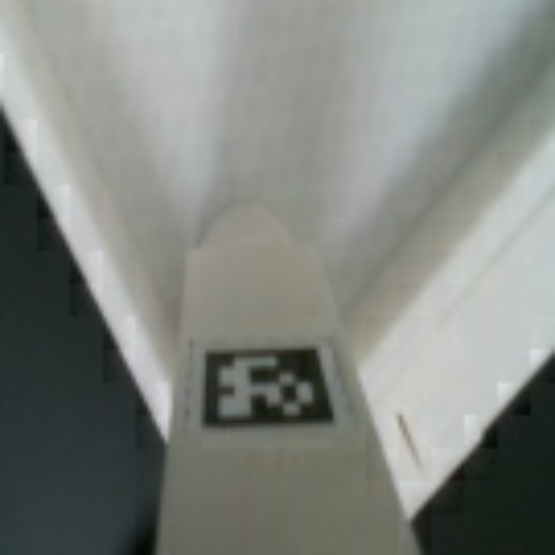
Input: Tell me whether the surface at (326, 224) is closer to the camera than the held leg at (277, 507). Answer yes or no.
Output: no
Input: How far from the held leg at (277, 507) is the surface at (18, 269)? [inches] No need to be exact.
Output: 5 in
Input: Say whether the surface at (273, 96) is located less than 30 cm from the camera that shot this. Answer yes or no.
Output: yes
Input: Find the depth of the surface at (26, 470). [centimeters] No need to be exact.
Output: 19 cm
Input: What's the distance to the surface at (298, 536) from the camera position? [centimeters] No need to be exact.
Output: 8 cm
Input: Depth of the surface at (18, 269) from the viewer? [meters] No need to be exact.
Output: 0.18 m
